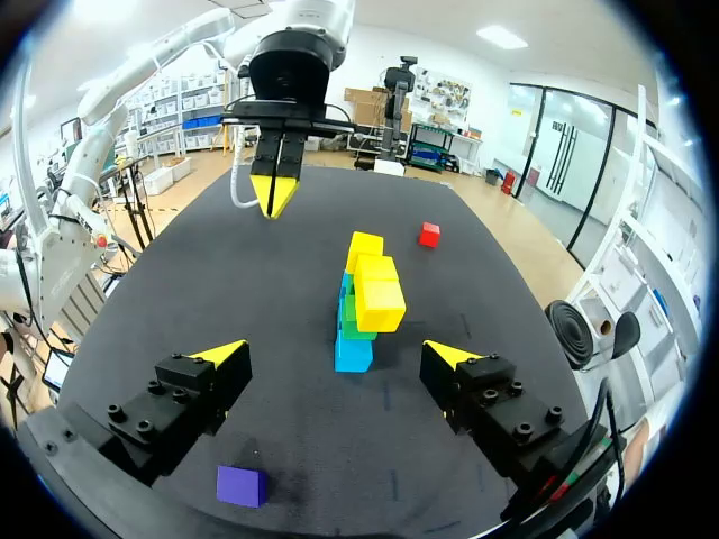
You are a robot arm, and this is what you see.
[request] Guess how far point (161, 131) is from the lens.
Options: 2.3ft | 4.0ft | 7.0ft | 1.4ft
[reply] 7.0ft
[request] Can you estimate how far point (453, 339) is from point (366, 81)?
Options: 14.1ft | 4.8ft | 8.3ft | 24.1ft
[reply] 14.1ft
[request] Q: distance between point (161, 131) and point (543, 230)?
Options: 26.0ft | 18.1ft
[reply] 18.1ft
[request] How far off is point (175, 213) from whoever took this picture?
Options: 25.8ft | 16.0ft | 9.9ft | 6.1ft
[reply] 6.1ft
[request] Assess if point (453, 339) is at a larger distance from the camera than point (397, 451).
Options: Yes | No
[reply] Yes
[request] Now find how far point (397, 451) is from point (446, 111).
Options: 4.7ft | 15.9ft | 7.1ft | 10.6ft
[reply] 15.9ft
